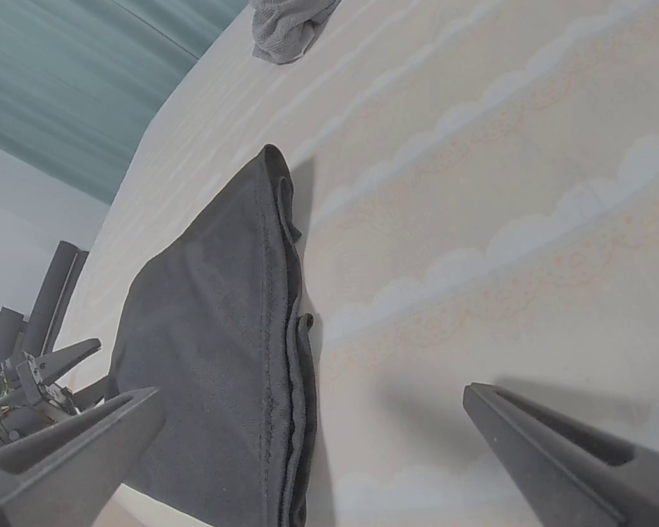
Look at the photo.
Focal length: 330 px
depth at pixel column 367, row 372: 5.6 inches
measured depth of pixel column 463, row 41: 6.8 inches
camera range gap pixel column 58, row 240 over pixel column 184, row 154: 59.1 inches
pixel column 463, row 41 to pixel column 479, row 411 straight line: 7.9 inches
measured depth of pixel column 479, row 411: 3.4 inches
